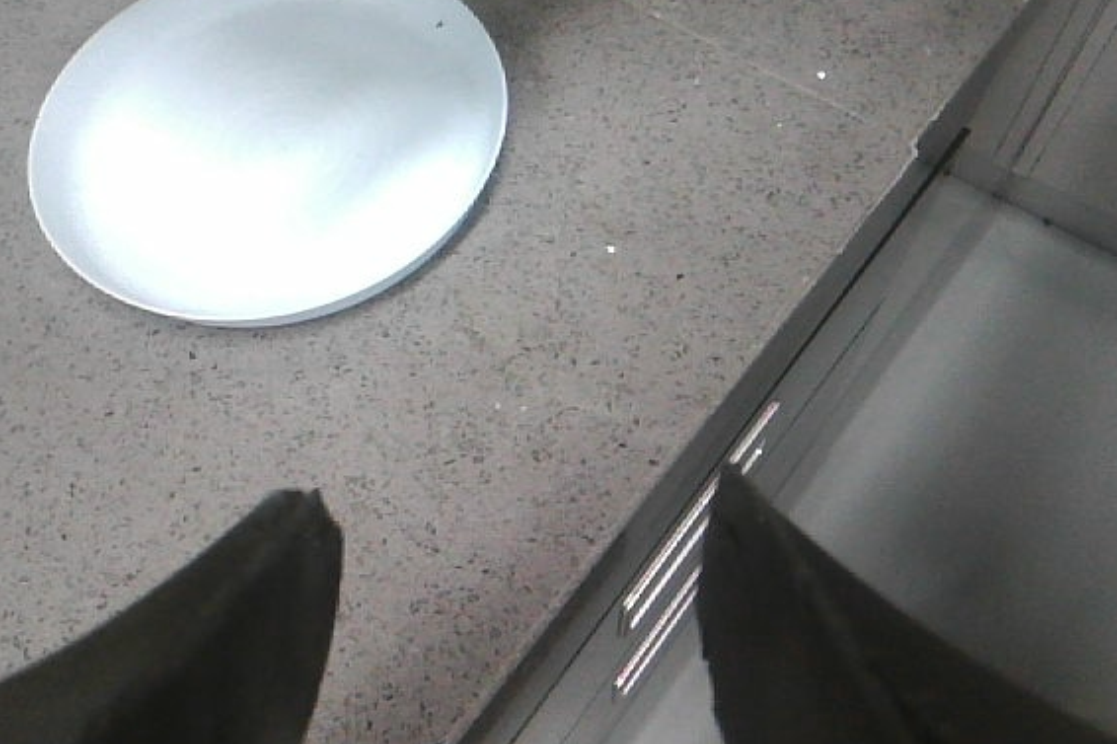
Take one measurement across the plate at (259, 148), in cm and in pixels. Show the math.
Actual size ≈ 18.2 cm
Opposite edges: (35, 121), (492, 172)
Size in pixels = √((492 − 35)² + (172 − 121)²) = 460 px
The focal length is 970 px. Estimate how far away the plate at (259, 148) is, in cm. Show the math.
Depth = focal length × actual size ÷ size in pixels = 970 × 18.2 ÷ 460 = 38.4 cm
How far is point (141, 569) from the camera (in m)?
0.309
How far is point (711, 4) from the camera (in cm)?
41.3
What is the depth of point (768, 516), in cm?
10.6
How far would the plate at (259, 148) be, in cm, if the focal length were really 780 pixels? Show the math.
Depth = focal length × actual size ÷ size in pixels = 780 × 18.2 ÷ 460 = 30.9 cm
